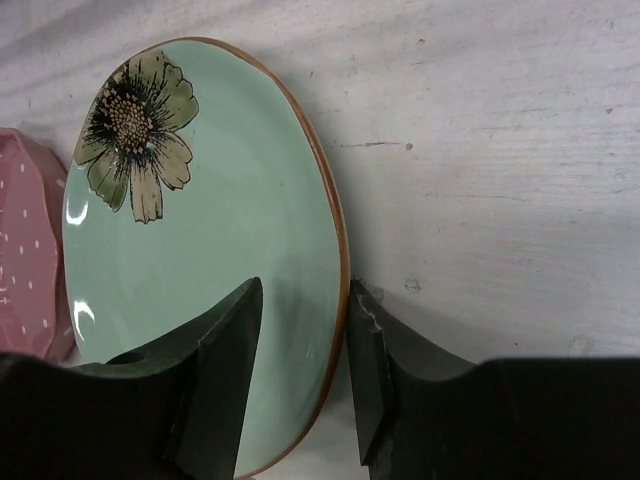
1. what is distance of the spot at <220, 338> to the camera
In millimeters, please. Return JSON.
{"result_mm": 91}
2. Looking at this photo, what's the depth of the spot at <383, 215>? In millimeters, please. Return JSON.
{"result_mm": 142}
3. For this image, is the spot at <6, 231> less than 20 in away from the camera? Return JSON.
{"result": true}
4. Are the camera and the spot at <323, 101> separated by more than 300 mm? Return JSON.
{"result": false}
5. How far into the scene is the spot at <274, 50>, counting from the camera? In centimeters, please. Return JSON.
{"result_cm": 16.5}
